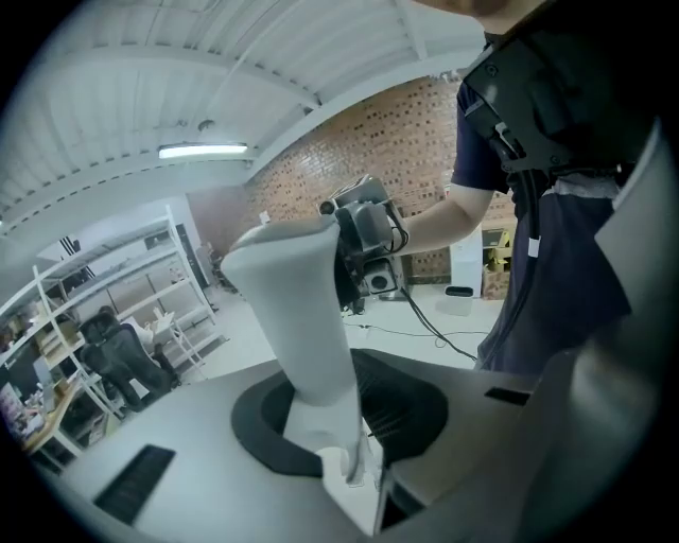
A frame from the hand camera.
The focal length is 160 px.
Q1. Which is nearer to us in this shot, the surface at [234, 179] or the surface at [191, 305]?
A1. surface at [191, 305]

Q2. How far from the camera would you say the surface at [453, 138] is, in cm? Round it. Number only.
A2. 118

Q3. depth of the surface at [264, 352]
In cm, please. Round it. Number only.
A3. 159

Q4. Guess how far the surface at [369, 335] is from the lens. In cm, please. Round it. Number only.
A4. 148

Q5. Which is at a greater distance from the camera, the surface at [301, 185] or the surface at [430, 145]?
A5. surface at [301, 185]

